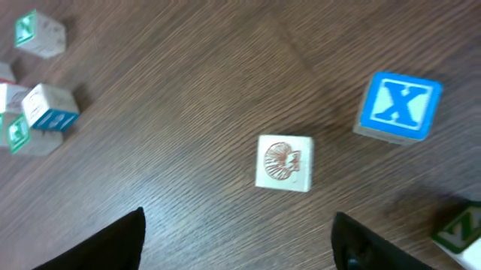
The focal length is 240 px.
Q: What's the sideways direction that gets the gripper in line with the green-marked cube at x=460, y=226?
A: right
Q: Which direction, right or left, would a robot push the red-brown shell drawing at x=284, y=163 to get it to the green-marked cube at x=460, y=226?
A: right
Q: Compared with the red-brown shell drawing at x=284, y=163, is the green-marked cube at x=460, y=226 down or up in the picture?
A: down
